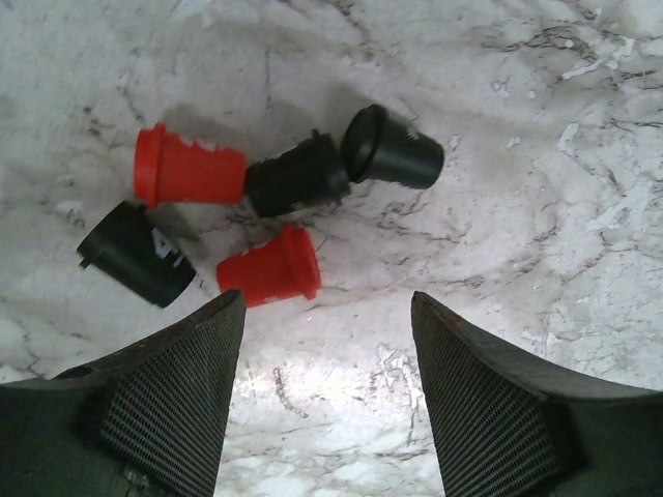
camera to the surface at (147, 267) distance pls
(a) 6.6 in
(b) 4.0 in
(a)
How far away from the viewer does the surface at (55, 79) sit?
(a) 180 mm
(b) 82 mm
(a)
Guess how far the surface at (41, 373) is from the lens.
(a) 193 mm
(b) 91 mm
(a)
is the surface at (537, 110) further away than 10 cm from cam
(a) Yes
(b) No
(a)
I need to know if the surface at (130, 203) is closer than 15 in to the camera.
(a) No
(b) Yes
(b)
